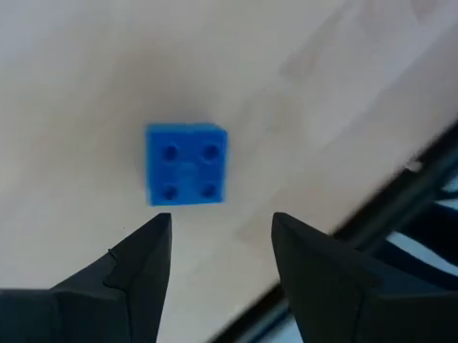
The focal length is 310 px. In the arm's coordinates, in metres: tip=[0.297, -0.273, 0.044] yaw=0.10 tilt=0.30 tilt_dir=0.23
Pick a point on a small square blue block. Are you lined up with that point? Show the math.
Small square blue block: pixel (186, 165)
Going straight down, the gripper lands at: (194, 201)
Gap right in the picture ~ -0.003 m
Gap up in the picture ~ 0.016 m
Picture right, in the arm's axes = (cos(yaw), sin(yaw)) = (cos(0.10), sin(0.10)) = (0.995, 0.100)
Picture up, in the arm's axes = (-sin(yaw), cos(yaw)) = (-0.100, 0.995)
Move = gap right * picture right + gap up * picture up = -0.003 * (0.995, 0.100) + 0.016 * (-0.100, 0.995) = (-0.005, 0.016) m
Goal = tip + move = (0.297, -0.273) + (-0.005, 0.016) = (0.292, -0.257) m
Distance to move = sqrt((-0.005)**2 + 0.016**2) = 0.017 m
Lined up (within 0.02 m)? 0.017 < 0.02, so yes
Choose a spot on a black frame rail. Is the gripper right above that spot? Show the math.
Black frame rail: pixel (415, 191)
Going straight down, the gripper lands at: (194, 201)
Gap right in the picture ~ 0.137 m
Gap up in the picture ~ -0.014 m (as if seen from straight overhead; perspective puts the point's pixel above the landing spot)
Picture right, in the arm's axes = (cos(yaw), sin(yaw)) = (cos(0.10), sin(0.10)) = (0.995, 0.100)
Picture up, in the arm's axes = (-sin(yaw), cos(yaw)) = (-0.100, 0.995)
Move = gap right * picture right + gap up * picture up = 0.137 * (0.995, 0.100) + (-0.014) * (-0.100, 0.995) = (0.138, 0.000) m
Goal = tip + move = (0.297, -0.273) + (0.138, 0.000) = (0.435, -0.273) m
Distance to move = sqrt(0.138**2 + 0.000**2) = 0.138 m
Lined up (within 0.02 m)? 0.138 >= 0.02, so no
